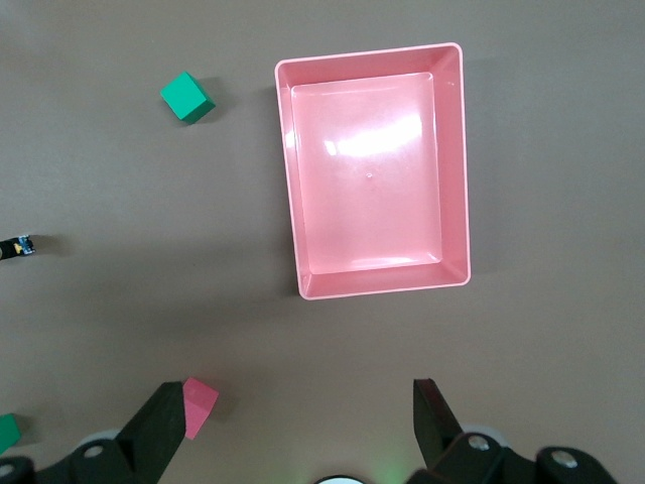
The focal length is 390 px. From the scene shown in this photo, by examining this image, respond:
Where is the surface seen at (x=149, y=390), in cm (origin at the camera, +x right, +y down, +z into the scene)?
(-31.0, 26.0, 68.5)

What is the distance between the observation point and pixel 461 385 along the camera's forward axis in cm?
67.6

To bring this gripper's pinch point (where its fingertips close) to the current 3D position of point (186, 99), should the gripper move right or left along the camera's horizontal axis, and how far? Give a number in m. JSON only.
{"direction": "left", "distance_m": 0.185}

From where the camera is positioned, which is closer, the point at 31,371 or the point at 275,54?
the point at 275,54

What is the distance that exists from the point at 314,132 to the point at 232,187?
0.16 meters

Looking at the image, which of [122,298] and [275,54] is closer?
[275,54]

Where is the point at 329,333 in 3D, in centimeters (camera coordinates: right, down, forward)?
(0.7, 15.2, 66.2)

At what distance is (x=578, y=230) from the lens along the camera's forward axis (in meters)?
0.62

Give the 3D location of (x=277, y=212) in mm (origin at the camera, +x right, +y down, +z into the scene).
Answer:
(-76, -50, 627)

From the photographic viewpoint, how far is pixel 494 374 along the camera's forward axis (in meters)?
0.67

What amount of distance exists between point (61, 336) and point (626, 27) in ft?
3.35

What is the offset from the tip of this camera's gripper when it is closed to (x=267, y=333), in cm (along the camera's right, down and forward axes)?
(-8.7, 9.3, 50.0)

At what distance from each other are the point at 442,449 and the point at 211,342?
610mm

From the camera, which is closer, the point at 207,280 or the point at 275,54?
the point at 275,54

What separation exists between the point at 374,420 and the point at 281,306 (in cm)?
26.7

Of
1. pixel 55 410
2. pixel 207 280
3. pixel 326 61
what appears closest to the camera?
pixel 326 61

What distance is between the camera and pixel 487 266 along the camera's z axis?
63.7 centimetres

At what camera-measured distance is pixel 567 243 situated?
24.74 inches

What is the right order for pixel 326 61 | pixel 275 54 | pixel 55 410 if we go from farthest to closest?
pixel 55 410 → pixel 275 54 → pixel 326 61

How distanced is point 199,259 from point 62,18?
41.2 centimetres

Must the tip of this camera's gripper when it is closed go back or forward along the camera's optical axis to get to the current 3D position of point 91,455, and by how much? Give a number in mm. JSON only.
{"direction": "back", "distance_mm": 63}

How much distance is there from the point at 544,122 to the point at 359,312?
416mm

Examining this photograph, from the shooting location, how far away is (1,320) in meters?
0.66

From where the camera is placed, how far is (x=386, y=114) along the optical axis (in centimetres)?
59.6

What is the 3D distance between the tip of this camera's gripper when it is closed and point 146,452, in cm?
6.3

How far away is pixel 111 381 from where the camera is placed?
68.3 centimetres

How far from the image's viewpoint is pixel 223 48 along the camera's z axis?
58.3cm
